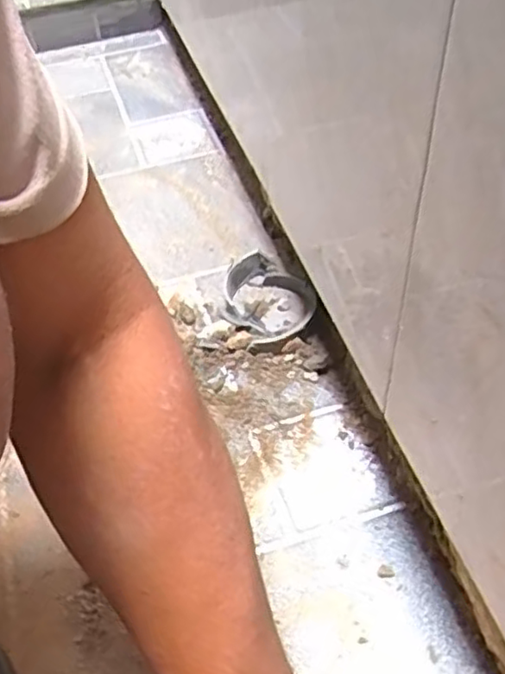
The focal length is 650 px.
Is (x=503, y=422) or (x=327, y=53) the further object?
(x=327, y=53)

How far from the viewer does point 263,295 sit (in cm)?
63.8

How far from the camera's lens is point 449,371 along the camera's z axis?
326 millimetres

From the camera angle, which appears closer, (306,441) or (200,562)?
(200,562)

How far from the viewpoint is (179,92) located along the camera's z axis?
906mm

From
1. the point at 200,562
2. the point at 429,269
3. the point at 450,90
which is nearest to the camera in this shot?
the point at 450,90

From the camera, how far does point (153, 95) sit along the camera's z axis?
2.934 feet

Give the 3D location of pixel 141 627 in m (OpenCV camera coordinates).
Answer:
(-0.051, 0.134, 0.295)

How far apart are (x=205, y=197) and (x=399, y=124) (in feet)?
1.512

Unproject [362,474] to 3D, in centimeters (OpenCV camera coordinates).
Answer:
(8.6, 10.8, 51.1)

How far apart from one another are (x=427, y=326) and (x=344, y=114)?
12.8cm

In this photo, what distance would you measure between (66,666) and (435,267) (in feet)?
1.124

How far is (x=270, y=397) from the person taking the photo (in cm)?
56.3

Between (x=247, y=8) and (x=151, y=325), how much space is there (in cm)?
34.9

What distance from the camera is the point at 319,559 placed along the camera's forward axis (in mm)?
467

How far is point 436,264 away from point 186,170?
52.1 centimetres

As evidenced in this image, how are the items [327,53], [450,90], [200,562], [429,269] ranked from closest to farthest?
[450,90], [200,562], [429,269], [327,53]

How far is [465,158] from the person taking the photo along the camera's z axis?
25.3 centimetres

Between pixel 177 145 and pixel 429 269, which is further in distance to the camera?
pixel 177 145

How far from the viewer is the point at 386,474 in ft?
1.669

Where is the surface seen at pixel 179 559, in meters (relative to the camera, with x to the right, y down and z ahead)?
(-0.032, 0.097, 0.281)

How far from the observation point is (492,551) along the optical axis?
0.323 meters

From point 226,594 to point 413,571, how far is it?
21.7cm
